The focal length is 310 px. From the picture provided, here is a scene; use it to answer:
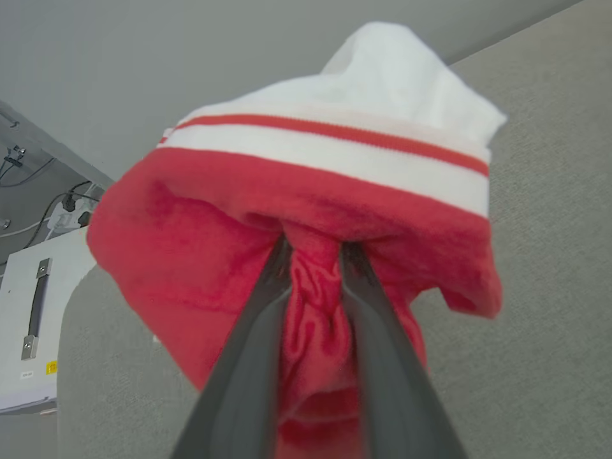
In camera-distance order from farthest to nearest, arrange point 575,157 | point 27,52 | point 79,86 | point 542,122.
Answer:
1. point 79,86
2. point 27,52
3. point 542,122
4. point 575,157

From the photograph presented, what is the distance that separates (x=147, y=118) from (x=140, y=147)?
6.3 centimetres

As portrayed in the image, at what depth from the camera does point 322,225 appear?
7.9cm

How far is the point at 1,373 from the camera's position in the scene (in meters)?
0.544

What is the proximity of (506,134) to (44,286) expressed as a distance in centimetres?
80.9

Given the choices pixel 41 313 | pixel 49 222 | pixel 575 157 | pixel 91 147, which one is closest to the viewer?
pixel 575 157

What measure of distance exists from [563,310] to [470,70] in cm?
27.0

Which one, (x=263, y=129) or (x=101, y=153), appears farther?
(x=101, y=153)

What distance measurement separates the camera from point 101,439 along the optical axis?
0.270 metres

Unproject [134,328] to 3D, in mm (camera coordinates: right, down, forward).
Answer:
(-169, 97, 304)

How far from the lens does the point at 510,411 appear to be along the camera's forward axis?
20.0 cm

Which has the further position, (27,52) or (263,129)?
(27,52)

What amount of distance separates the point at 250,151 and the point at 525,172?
0.276 metres

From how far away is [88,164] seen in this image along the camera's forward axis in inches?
19.91

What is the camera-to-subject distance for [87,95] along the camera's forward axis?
412 mm

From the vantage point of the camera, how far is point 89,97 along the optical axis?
0.414 m

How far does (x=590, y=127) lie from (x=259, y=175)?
0.336 m

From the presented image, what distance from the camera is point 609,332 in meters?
0.203

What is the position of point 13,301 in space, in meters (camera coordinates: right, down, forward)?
(-0.598, 0.148, 0.613)

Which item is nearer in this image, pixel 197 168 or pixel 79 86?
pixel 197 168

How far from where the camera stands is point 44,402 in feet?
1.733

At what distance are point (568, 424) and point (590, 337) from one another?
58 millimetres

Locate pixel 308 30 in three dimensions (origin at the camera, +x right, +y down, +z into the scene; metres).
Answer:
(0.004, -0.294, 0.446)
